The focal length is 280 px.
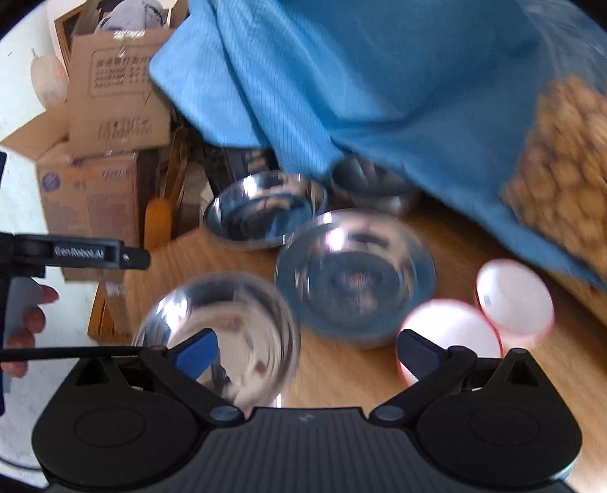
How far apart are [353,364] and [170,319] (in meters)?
0.18

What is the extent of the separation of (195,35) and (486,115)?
1.160ft

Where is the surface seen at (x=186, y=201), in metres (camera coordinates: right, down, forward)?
(-0.340, -0.170, 0.720)

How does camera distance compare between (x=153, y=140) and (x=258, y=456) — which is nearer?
(x=258, y=456)

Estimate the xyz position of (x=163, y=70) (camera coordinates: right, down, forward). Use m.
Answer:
(-0.174, -0.231, 0.245)

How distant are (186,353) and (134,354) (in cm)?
2.0

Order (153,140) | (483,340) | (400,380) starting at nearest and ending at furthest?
(483,340) < (400,380) < (153,140)

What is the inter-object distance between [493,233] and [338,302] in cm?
16.4

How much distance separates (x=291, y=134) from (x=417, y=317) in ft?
0.91

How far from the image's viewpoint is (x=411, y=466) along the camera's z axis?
0.04m

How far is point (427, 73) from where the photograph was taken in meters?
0.24

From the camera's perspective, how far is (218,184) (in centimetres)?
54.1

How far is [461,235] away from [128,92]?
1.597 ft

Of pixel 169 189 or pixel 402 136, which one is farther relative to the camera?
pixel 169 189

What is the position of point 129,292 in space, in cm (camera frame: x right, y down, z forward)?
(-23.5, 4.0, 31.6)

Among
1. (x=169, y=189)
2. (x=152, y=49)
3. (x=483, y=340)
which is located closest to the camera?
(x=483, y=340)

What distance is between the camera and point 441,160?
28.8 centimetres

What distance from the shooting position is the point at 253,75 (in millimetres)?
287

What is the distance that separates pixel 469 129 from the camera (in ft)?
0.87

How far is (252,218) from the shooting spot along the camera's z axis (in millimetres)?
358

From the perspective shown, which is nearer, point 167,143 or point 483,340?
point 483,340

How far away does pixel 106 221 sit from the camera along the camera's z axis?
0.40 metres

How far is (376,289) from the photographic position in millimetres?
260
